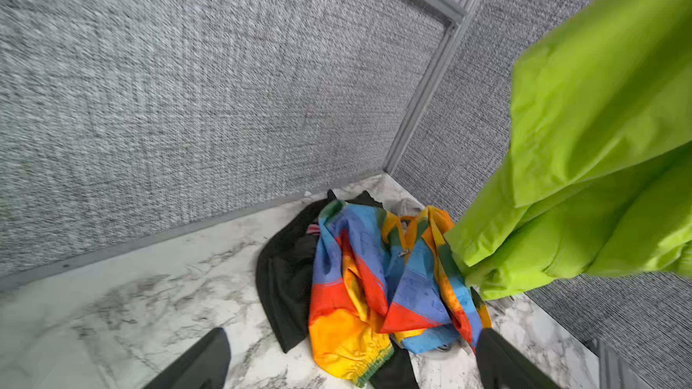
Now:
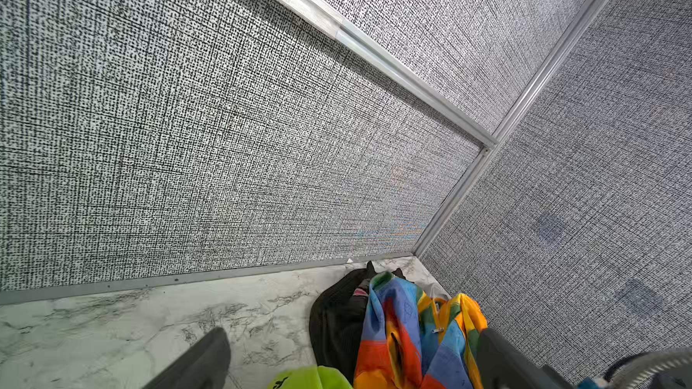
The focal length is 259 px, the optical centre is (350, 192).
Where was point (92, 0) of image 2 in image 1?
out of view
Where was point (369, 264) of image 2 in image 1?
[330, 192]
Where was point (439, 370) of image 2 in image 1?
[406, 296]
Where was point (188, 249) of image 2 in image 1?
[67, 227]
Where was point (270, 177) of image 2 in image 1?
[147, 108]
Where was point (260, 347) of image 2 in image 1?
[190, 320]
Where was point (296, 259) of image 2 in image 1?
[238, 206]
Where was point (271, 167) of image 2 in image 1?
[142, 94]
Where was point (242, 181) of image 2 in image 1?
[102, 121]
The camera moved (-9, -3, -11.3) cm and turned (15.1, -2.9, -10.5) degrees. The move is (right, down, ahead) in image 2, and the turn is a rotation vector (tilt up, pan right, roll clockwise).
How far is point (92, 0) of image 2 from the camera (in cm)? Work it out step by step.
In image 1: out of view, so can't triangulate
Depth by eye ≈ 27.2 cm
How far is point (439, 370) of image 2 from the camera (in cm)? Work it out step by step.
In image 1: (406, 296)
Lens distortion: small, but non-square pixels can throw off triangulation
Depth by eye ≈ 45.4 cm
